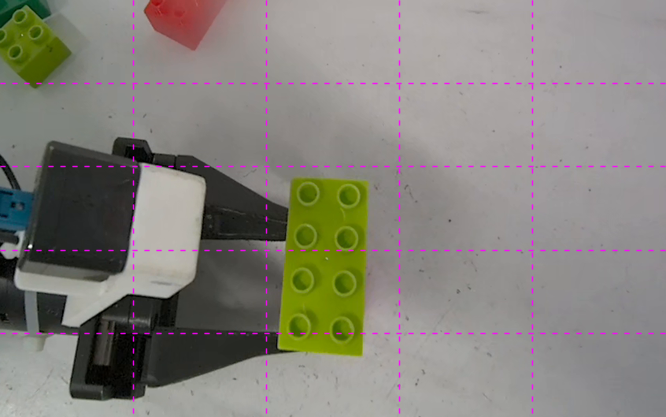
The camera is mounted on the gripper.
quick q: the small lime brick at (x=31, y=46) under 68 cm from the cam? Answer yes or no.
yes

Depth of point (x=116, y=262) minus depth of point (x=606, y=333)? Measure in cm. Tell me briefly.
Roughly -12.7 cm.

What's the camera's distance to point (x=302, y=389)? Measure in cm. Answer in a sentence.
Its depth is about 27.2 cm.

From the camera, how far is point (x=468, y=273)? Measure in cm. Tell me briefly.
Approximately 28.4 cm.

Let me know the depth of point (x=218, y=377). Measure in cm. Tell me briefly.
27.4 cm.

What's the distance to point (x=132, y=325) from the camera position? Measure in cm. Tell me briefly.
21.4 cm from the camera.

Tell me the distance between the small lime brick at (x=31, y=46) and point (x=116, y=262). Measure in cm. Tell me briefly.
About 22.3 cm, straight-line.

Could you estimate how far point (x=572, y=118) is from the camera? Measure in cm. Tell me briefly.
30.3 cm, roughly.

